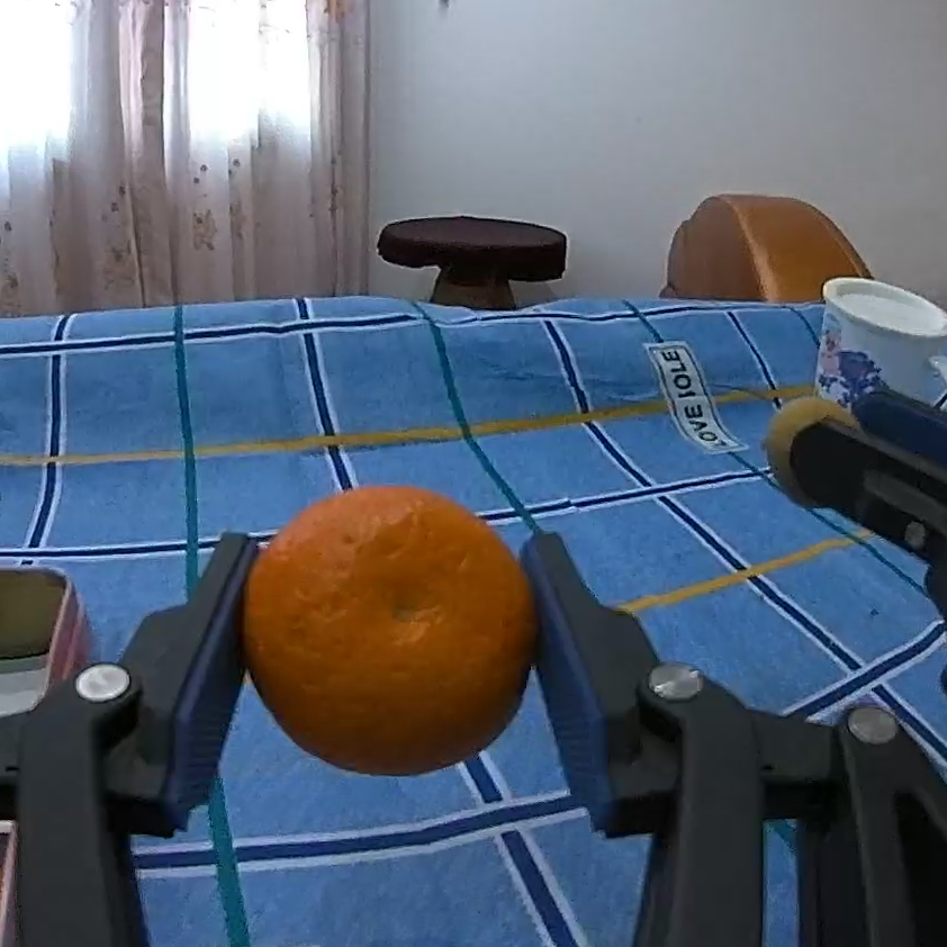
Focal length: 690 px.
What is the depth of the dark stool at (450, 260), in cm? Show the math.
Actual span: about 59.5 cm
Edges: (378, 253), (565, 272)
Apparent span = sqrt((565 - 378)^2 + (272 - 253)^2) = 188 px
Depth = focal length * actual span / apparent span = 690 * 59.5 / 188 = 218.4 cm
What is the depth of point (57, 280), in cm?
128.5
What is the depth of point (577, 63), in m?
2.262
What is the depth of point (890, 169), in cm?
201.9
